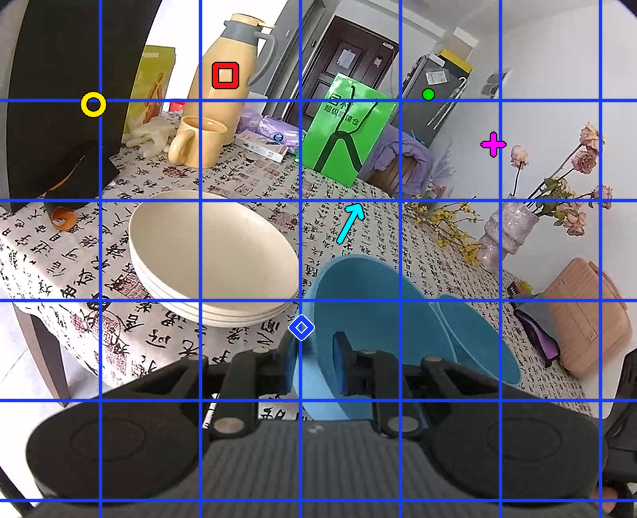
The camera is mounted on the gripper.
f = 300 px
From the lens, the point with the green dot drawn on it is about 269cm away.
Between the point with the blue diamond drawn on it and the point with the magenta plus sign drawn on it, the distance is 216cm.
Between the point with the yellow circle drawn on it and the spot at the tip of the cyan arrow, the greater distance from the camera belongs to the spot at the tip of the cyan arrow.
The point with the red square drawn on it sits 52cm from the camera.
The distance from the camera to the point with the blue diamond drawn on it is 15cm.
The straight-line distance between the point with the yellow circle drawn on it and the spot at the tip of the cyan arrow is 60cm.
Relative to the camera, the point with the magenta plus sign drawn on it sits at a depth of 169cm.
